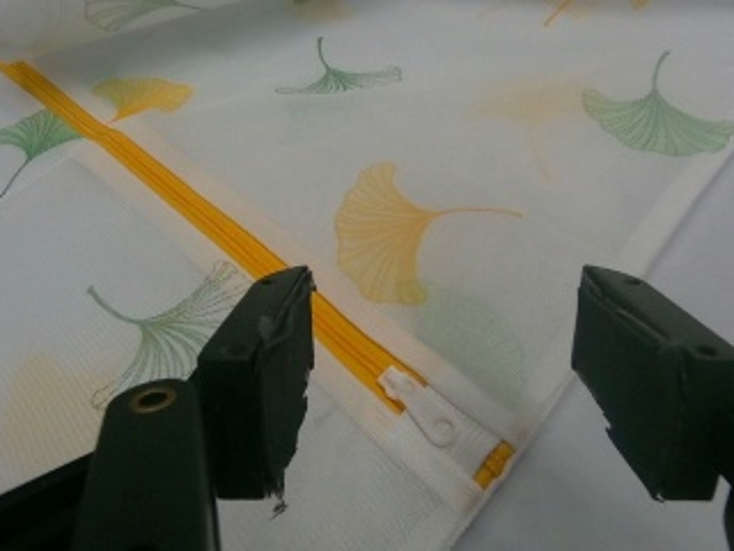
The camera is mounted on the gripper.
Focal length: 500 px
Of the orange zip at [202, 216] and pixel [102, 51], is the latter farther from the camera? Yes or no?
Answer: yes
